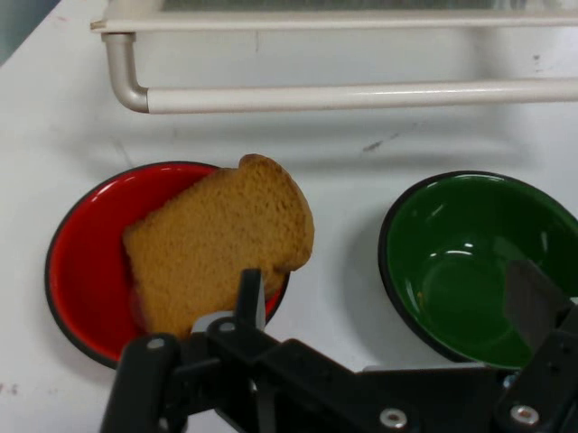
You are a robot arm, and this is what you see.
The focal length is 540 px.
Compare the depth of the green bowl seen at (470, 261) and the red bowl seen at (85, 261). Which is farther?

the green bowl

